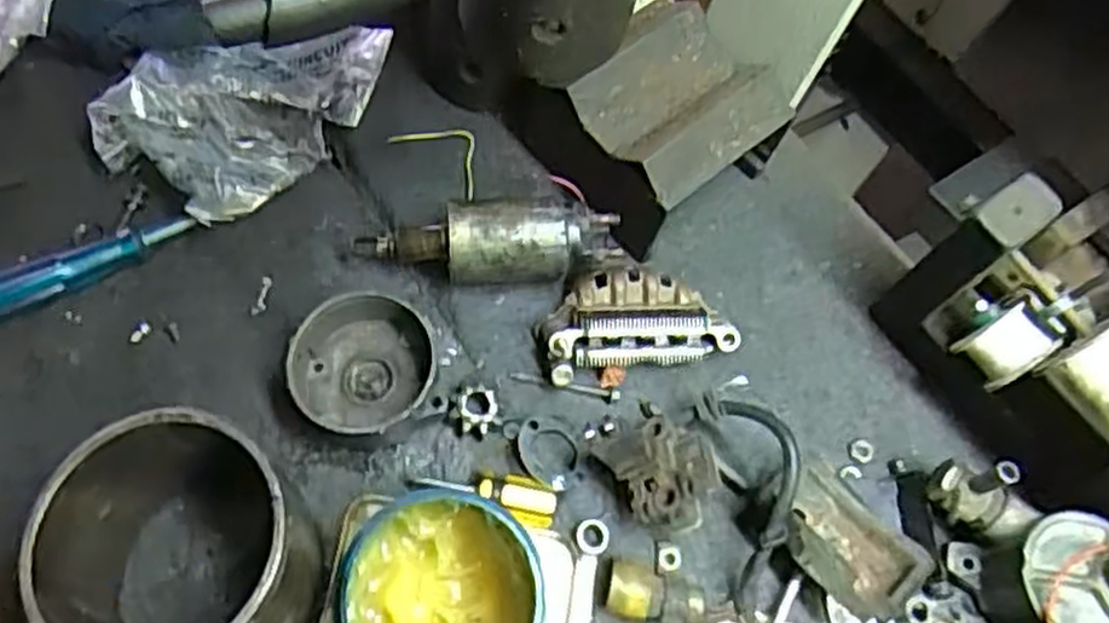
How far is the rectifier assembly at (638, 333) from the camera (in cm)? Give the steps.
Opposite edges: (542, 365), (738, 329)
True size ≈ 11.9 cm
Size in the image = √((738 - 542)² + (365 - 329)²) = 199 px
Focal length ≈ 870 px
Distance = focal length × true size / size in the image = 870 × 11.9 / 199 = 52.0 cm
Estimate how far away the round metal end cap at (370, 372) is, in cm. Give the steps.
Opposite edges: (284, 361), (439, 361)
True size ≈ 8.8 cm
Size in the image = 439 - 284 = 155 px
Distance = focal length × true size / size in the image = 870 × 8.8 / 155 = 49.4 cm
